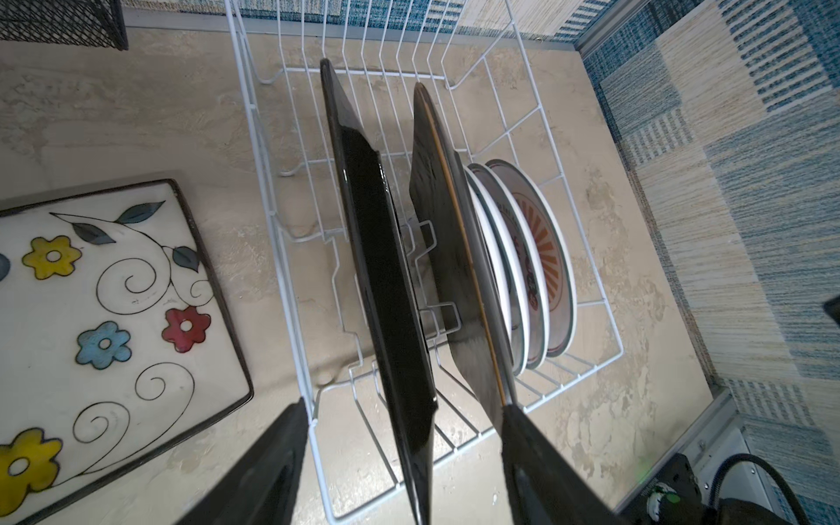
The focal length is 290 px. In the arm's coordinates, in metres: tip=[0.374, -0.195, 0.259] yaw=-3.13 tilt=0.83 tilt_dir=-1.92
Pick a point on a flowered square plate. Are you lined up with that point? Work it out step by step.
Flowered square plate: at (124, 370)
Where the gripper would land if lowered straight down: (317, 373)
Error right in the image ≈ -0.158 m
Error up in the image ≈ 0.008 m
Image right, in the arm's axes = (cos(yaw), sin(yaw)) = (cos(-3.13), sin(-3.13)) = (-1.000, -0.012)
Image up, in the arm's axes = (-sin(yaw), cos(yaw)) = (0.012, -1.000)
Move = error right × image right + error up × image up = -0.158 × (-1.000, -0.012) + 0.008 × (0.012, -1.000) = (0.158, -0.006) m
Target = tip + move = (0.374, -0.195) + (0.158, -0.006) = (0.532, -0.201) m
Distance to move = √(0.158² + (-0.006)²) = 0.158 m
Lined up (within 0.02 m)? 0.158 ≥ 0.02, so no
